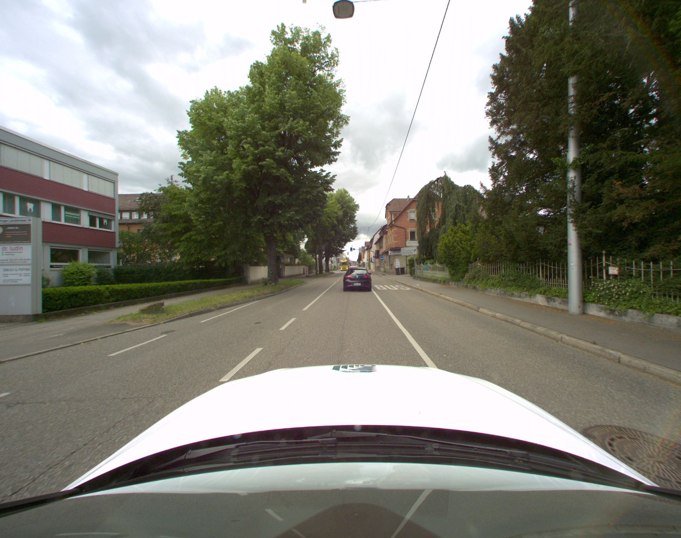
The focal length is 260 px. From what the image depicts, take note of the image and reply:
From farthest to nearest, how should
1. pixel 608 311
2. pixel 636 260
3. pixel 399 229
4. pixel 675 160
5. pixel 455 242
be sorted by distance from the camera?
1. pixel 399 229
2. pixel 455 242
3. pixel 608 311
4. pixel 636 260
5. pixel 675 160

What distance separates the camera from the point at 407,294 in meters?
13.8

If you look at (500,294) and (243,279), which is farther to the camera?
(243,279)

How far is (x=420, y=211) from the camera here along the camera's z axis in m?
27.0

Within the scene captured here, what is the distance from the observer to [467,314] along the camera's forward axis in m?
8.17

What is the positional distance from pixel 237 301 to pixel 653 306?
522 inches

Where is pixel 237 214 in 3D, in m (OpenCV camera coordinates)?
(-6.70, -3.55, 17.62)

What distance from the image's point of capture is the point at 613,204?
6653 millimetres

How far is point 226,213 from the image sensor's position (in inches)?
729

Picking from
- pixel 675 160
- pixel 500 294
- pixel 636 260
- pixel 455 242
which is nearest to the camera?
pixel 675 160

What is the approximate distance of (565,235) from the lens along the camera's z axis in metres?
7.17

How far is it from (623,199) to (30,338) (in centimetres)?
1524

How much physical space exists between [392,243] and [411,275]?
11.4 meters

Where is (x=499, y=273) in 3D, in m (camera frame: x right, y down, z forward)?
(6.85, 0.18, 11.15)

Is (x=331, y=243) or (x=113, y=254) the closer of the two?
(x=113, y=254)

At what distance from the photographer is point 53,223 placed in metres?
20.3

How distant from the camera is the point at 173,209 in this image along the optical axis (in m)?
20.7

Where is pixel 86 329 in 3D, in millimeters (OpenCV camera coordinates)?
(-7277, 1694, 7933)

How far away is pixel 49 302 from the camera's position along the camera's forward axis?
9.04m

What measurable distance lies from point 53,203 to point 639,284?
31522 mm

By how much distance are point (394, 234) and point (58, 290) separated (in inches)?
1381

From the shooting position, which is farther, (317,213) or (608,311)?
(317,213)

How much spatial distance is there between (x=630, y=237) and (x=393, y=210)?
36992 mm
